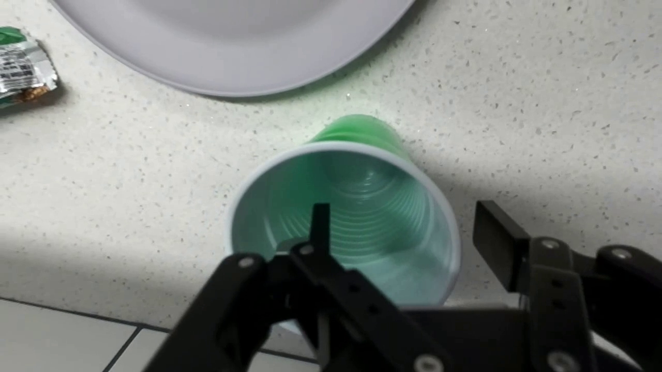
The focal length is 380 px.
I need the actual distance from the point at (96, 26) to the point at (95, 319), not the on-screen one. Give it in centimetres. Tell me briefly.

About 25.9 centimetres apart.

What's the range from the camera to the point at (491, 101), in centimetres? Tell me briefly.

23.1 centimetres.

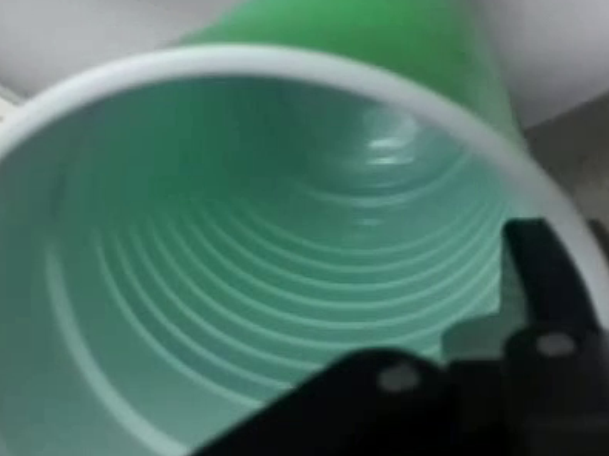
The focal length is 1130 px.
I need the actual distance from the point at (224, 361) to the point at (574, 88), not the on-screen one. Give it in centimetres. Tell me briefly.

About 11.6 centimetres apart.

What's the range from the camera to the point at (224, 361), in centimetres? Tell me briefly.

20.0 centimetres.

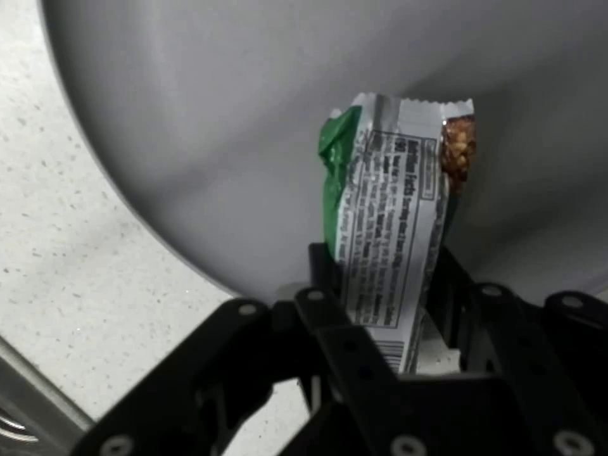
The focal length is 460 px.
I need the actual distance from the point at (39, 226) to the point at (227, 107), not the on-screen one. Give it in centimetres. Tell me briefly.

About 11.4 centimetres apart.

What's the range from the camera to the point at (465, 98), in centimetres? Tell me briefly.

17.9 centimetres.

